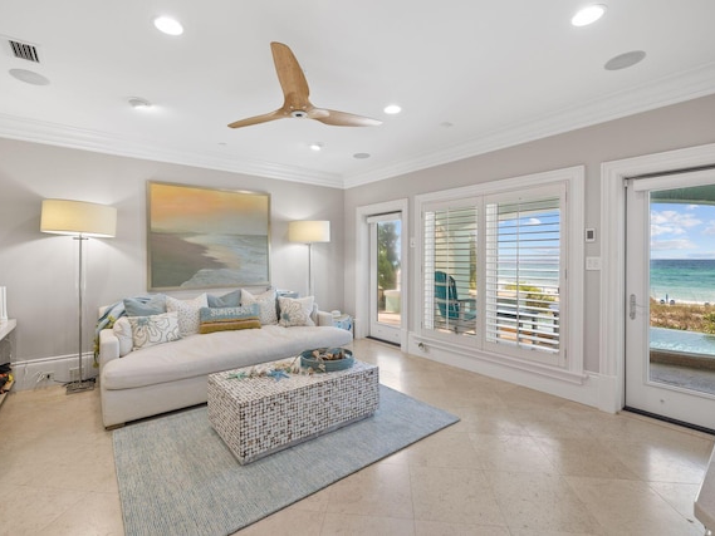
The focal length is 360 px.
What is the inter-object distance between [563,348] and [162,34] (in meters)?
3.95

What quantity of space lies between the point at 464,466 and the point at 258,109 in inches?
127

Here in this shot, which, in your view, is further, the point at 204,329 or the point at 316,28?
the point at 204,329

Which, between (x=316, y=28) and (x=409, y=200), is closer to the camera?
(x=316, y=28)

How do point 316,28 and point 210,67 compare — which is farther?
point 210,67

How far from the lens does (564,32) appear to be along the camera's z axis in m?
2.14

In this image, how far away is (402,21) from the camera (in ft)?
6.70

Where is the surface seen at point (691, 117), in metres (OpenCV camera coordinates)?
(2.45, -1.11, 2.70)

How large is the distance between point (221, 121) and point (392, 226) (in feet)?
9.64

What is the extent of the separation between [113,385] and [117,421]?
0.92 ft

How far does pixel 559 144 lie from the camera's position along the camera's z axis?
339 centimetres

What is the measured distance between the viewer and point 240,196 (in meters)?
4.76

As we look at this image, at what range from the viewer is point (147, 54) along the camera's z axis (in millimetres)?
2318

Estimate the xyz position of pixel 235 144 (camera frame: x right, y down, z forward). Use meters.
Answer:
(-1.44, -1.45, 4.18)

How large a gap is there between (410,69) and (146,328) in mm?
3196

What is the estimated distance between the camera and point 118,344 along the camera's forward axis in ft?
9.85

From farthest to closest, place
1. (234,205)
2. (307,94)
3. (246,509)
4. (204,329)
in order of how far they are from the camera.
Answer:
(234,205) → (204,329) → (307,94) → (246,509)

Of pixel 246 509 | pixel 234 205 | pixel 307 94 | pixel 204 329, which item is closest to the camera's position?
pixel 246 509

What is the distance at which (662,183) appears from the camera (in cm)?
286

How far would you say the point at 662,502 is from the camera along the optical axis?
1.97 meters

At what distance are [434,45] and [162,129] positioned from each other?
288 centimetres

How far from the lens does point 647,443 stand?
2575mm

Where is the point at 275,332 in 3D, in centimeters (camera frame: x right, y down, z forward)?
(-91, 71, 395)
